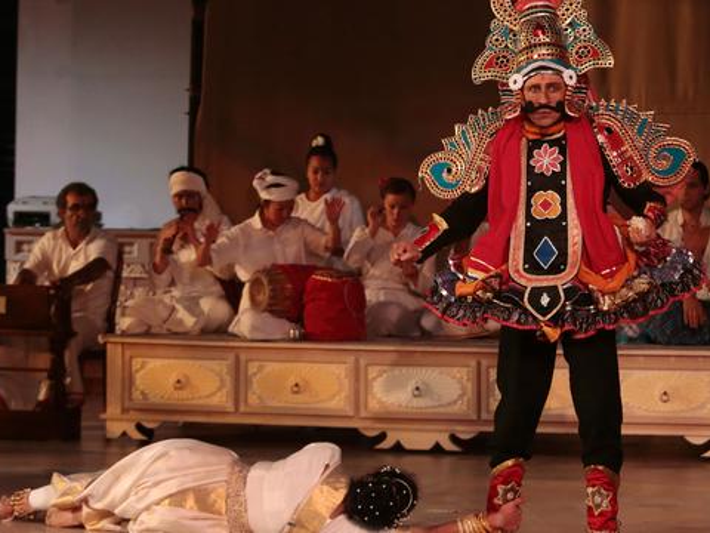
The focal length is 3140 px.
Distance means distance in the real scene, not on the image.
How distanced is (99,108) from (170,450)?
13.0 m

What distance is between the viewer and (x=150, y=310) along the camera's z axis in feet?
45.6

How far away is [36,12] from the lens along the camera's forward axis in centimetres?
2174

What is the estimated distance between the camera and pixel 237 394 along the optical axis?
44.1ft

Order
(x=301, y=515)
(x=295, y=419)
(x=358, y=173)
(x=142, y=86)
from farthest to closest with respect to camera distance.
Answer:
(x=142, y=86) > (x=358, y=173) > (x=295, y=419) > (x=301, y=515)

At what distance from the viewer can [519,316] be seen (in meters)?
8.66

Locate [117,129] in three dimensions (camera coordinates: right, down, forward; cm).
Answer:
(-165, -95, 2179)

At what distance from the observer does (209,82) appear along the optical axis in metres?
18.4

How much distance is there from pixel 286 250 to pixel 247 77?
4.37m

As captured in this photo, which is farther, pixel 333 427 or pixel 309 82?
pixel 309 82

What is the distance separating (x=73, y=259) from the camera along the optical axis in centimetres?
1512

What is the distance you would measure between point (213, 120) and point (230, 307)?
426cm

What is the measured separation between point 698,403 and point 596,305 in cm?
433

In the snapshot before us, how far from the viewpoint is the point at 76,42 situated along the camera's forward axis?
21770 millimetres

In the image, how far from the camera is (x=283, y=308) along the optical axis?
1344 cm

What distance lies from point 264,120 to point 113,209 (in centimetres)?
336

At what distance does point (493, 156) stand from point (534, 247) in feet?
1.28

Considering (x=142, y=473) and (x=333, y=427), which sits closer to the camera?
(x=142, y=473)

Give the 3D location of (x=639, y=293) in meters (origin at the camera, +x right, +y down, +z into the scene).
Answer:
(0.78, 0.08, 8.65)

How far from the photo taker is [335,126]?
18.3 metres

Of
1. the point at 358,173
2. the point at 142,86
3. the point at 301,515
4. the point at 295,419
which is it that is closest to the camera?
the point at 301,515

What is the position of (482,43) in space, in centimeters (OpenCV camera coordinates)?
(74, -128, 1809)

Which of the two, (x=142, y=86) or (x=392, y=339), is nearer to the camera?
(x=392, y=339)
